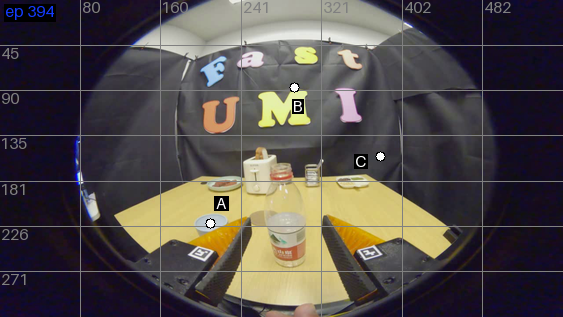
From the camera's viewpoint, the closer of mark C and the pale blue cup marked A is the pale blue cup marked A.
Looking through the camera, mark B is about 0.881m away.
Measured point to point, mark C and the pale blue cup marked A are 1.037m apart.
